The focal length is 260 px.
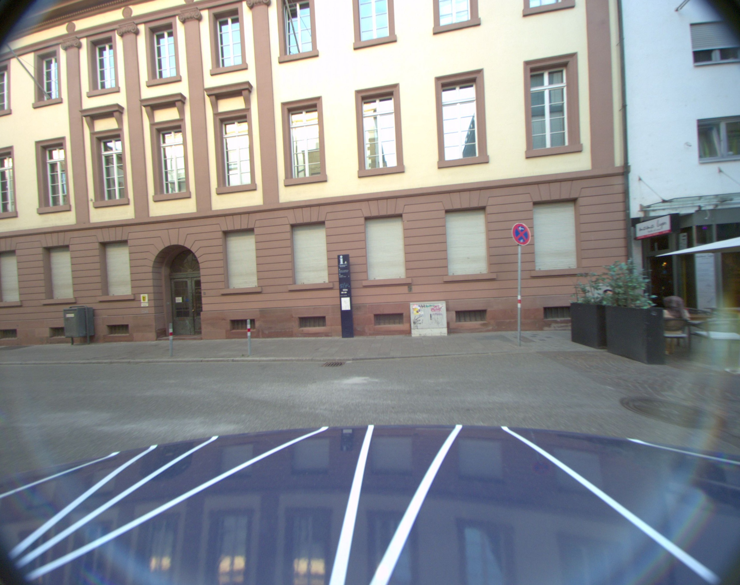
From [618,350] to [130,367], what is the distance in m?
12.0

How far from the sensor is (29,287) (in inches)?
429

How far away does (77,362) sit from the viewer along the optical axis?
318 inches

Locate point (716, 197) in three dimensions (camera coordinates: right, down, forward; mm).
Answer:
(9900, -2810, 7448)

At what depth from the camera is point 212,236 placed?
9677 mm

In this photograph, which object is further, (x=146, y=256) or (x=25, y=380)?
(x=146, y=256)

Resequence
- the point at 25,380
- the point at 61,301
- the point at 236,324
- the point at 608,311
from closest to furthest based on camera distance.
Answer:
the point at 608,311 → the point at 25,380 → the point at 236,324 → the point at 61,301

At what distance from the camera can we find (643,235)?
7447mm

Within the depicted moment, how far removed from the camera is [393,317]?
29.1ft

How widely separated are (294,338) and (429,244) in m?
5.69

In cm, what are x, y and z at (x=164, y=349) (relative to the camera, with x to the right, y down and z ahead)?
(-732, 191, 920)

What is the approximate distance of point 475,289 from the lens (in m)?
8.44

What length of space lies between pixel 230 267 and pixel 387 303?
612cm

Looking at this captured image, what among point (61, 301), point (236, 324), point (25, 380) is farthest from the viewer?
point (61, 301)

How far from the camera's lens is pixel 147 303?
398 inches

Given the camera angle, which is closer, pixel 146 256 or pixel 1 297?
pixel 146 256

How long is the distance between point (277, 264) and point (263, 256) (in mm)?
609

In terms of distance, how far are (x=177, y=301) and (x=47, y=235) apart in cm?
590

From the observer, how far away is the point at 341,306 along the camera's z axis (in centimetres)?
870

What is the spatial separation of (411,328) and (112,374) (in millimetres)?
8213

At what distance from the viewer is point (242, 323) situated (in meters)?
9.54

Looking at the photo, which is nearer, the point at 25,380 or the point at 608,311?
the point at 608,311

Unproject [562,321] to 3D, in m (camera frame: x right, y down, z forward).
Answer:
(6.03, 0.81, 8.20)
